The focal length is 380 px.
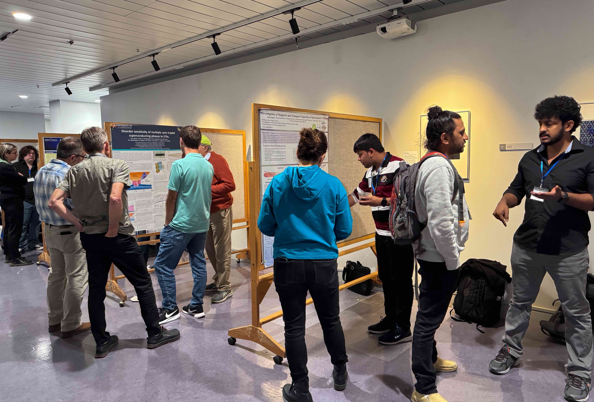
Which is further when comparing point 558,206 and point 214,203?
point 214,203

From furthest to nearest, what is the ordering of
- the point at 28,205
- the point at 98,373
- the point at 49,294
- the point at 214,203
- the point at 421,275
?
the point at 28,205 → the point at 214,203 → the point at 49,294 → the point at 98,373 → the point at 421,275

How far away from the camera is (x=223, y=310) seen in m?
3.63

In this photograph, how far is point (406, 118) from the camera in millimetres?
4070

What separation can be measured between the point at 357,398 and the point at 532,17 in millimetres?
3389

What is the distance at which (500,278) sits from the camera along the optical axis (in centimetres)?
330

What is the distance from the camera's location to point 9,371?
2625 millimetres

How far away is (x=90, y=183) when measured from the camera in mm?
2580

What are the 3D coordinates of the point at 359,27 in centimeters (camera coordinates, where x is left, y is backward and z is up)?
(-73, -439, 201)

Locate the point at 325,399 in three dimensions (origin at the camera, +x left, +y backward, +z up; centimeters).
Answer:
(-17, -226, -118)

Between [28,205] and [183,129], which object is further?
[28,205]

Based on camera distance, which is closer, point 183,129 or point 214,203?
point 183,129

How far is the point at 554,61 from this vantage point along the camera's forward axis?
321 centimetres

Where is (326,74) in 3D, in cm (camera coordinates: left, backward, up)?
(-36, -468, 157)

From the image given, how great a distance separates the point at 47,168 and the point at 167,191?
1.01 metres

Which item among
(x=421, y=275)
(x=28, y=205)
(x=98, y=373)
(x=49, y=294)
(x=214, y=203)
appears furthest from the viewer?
(x=28, y=205)

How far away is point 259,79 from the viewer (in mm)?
5395

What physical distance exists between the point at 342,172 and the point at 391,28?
5.47ft

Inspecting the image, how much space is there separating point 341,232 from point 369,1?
2683 millimetres

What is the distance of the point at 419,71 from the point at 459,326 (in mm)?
2522

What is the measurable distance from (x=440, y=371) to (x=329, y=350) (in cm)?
86

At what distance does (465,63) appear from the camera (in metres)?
3.64

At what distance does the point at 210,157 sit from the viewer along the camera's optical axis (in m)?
3.85
